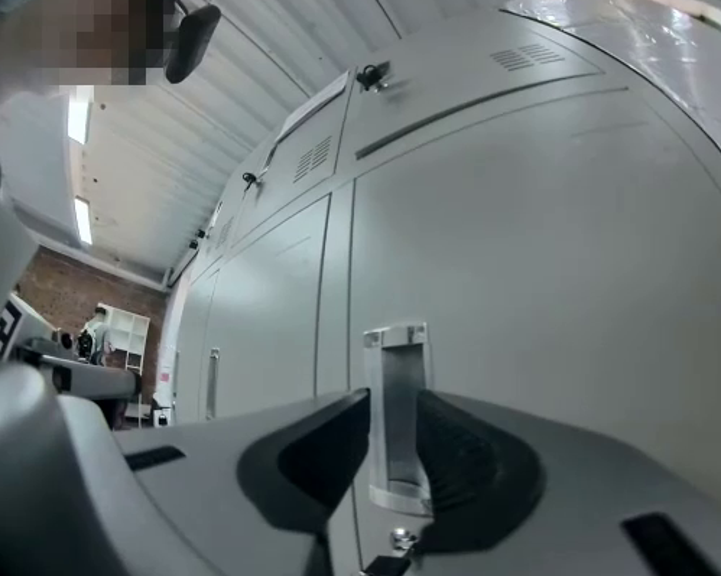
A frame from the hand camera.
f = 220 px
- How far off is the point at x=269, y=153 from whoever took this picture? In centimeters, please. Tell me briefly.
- About 45.5 centimeters from the camera.
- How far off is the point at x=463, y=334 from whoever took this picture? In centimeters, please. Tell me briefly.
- About 10.1 centimeters from the camera.
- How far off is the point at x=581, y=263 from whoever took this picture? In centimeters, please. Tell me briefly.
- About 7.2 centimeters from the camera.
